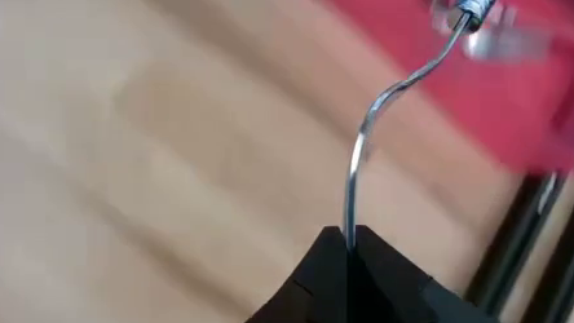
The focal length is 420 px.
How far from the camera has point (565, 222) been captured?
1.035 feet

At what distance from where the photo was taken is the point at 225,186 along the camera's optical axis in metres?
0.263

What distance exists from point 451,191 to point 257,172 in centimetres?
14.6

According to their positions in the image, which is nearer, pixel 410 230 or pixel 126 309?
pixel 126 309

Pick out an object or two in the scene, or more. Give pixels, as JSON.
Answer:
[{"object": "thin wire", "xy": [361, 141]}]

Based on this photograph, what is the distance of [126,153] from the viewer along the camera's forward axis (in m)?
0.252

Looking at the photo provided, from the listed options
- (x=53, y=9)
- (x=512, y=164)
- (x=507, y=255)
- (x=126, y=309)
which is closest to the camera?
(x=126, y=309)

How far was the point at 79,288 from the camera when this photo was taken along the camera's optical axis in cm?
23.3

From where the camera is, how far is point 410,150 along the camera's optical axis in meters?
0.302

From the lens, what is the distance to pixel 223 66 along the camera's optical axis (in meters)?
0.278

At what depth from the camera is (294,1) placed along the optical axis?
0.987 ft

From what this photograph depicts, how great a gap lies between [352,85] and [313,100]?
0.033 m

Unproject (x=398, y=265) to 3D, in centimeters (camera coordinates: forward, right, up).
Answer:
(7.9, 2.2, -2.0)

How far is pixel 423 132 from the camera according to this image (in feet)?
1.009

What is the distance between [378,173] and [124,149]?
0.165 metres

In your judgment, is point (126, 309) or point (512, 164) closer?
point (126, 309)

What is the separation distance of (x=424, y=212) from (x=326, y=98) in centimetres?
10.8

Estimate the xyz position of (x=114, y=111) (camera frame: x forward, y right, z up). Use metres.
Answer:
(0.255, -0.102, 0.030)
